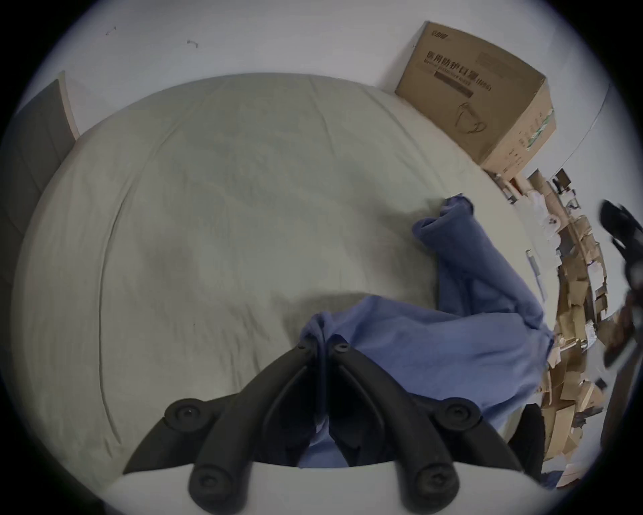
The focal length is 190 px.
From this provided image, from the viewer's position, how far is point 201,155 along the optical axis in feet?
0.624

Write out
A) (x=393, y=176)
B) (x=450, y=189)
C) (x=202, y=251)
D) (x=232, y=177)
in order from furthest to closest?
(x=450, y=189)
(x=393, y=176)
(x=232, y=177)
(x=202, y=251)

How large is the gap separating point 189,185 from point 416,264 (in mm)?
259

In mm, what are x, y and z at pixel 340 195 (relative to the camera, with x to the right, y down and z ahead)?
(21, -69, 201)

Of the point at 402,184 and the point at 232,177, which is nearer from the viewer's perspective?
the point at 232,177

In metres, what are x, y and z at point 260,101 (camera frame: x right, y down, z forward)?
(-0.127, -0.324, 0.294)

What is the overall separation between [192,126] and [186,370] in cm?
34.9

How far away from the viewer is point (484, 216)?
0.939ft

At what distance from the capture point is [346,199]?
0.201m

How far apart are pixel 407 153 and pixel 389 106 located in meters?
0.366

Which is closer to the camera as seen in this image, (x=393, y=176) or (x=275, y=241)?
(x=275, y=241)

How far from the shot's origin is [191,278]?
0.420 feet

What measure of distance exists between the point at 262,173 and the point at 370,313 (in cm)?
18.1

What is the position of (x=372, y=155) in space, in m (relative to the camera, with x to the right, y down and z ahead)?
(0.080, -0.160, 0.262)

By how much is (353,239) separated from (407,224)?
0.077m

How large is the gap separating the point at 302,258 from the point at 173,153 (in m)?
0.239

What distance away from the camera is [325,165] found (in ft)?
0.725

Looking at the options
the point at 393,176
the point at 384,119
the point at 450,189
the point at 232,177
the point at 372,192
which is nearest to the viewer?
the point at 232,177

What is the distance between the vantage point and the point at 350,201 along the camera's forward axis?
7.88 inches

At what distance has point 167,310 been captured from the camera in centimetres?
11.2

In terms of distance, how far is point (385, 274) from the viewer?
0.552 feet

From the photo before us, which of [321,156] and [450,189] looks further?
[450,189]

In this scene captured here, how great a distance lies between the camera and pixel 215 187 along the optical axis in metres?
0.171
